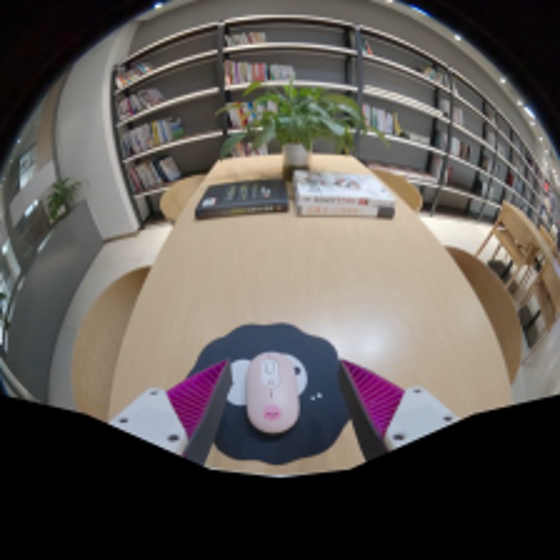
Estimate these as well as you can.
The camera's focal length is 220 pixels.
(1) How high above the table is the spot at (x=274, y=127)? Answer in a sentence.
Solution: It's 0.203 metres up.
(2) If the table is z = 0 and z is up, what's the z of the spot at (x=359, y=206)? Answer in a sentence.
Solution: Its height is 0.028 metres.
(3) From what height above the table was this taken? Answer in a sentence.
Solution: It's 0.276 metres up.
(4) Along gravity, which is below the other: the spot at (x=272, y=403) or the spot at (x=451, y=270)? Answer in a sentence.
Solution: It's the spot at (x=451, y=270).
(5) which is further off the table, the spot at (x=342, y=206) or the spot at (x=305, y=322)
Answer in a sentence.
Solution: It's the spot at (x=342, y=206).
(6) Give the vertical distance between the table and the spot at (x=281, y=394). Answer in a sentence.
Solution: It's 0.036 metres up.
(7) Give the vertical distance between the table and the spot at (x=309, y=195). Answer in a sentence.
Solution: Its height is 0.052 metres.
